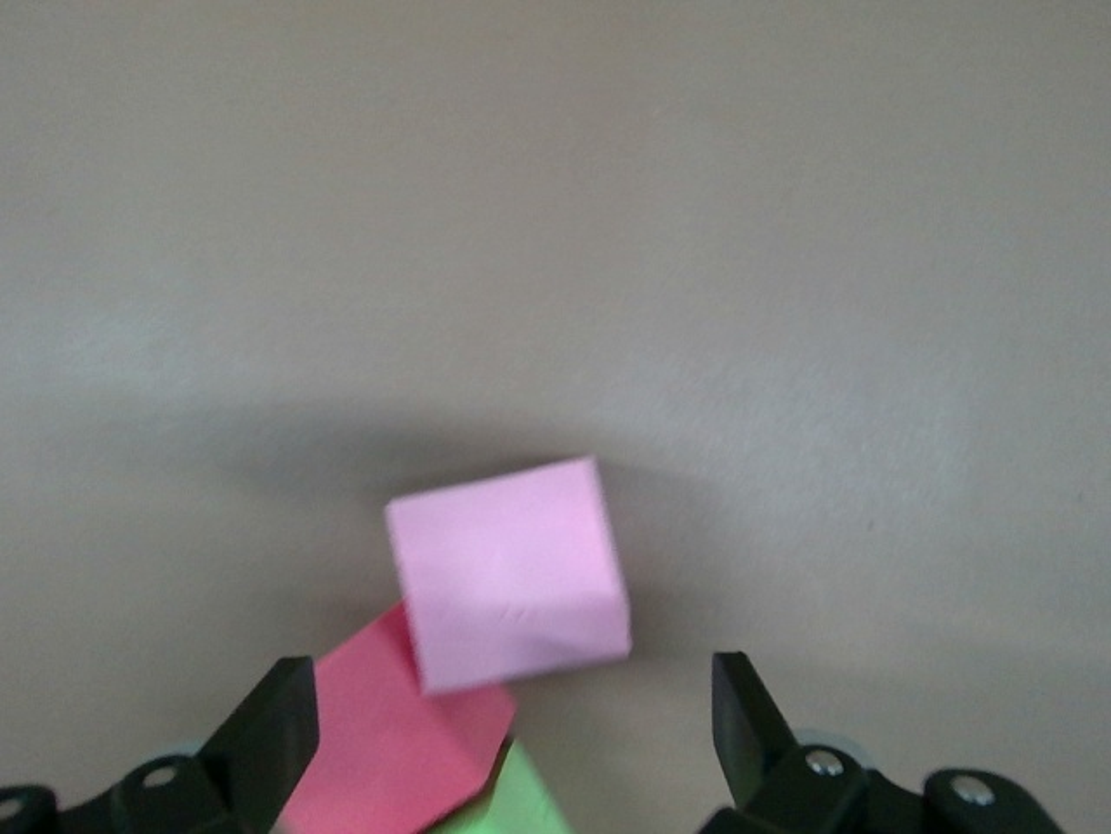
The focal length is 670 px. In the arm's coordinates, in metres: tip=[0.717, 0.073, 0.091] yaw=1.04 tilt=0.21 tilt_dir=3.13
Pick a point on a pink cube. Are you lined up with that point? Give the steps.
Pink cube: at (507, 560)
Spot straight below the gripper: (537, 625)
Gap right in the image ≈ -0.009 m
Gap up in the image ≈ 0.020 m
Image right, in the arm's axes = (cos(yaw), sin(yaw)) = (cos(1.04), sin(1.04)) = (0.506, 0.862)
Image up, in the arm's axes = (-sin(yaw), cos(yaw)) = (-0.862, 0.506)
Move = gap right × image right + gap up × image up = -0.009 × (0.506, 0.862) + 0.020 × (-0.862, 0.506) = (-0.022, 0.002) m
Goal = tip + move = (0.717, 0.073) + (-0.022, 0.002) = (0.695, 0.075) m
Length of the move = √((-0.022)² + 0.002²) = 0.022 m
Lined up (within 0.02 m)? 0.022 ≥ 0.02, so no
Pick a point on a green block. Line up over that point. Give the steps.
Green block: at (514, 803)
Spot straight below the gripper: (537, 625)
Gap right in the image ≈ -0.014 m
Gap up in the image ≈ -0.071 m
Image right, in the arm's axes = (cos(yaw), sin(yaw)) = (cos(1.04), sin(1.04)) = (0.506, 0.862)
Image up, in the arm's axes = (-sin(yaw), cos(yaw)) = (-0.862, 0.506)
Move = gap right × image right + gap up × image up = -0.014 × (0.506, 0.862) + (-0.071) × (-0.862, 0.506) = (0.054, -0.048) m
Goal = tip + move = (0.717, 0.073) + (0.054, -0.048) = (0.771, 0.025) m
Length of the move = √(0.054² + (-0.048)²) = 0.072 m
Lined up to begin with (within 0.02 m)? 0.072 ≥ 0.02, so no
